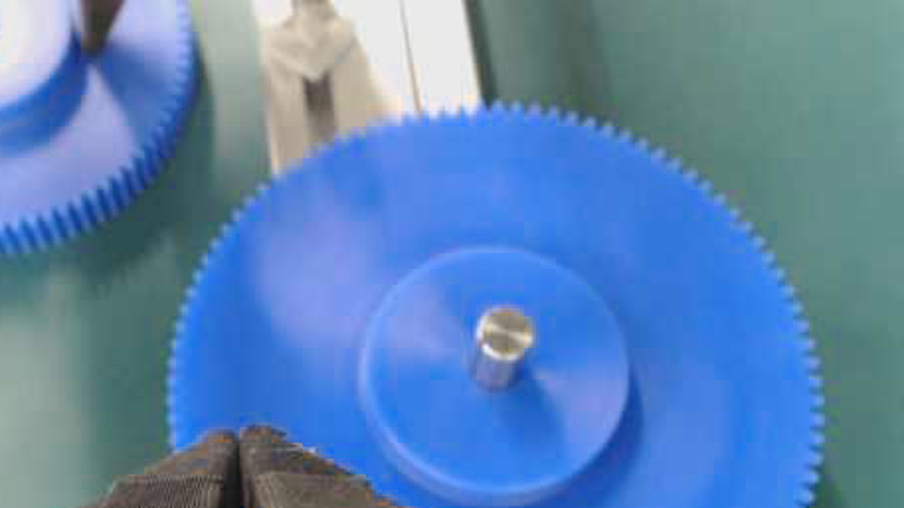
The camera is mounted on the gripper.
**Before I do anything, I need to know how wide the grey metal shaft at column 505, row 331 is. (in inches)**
0.4in

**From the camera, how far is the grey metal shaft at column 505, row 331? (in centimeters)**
26.7cm

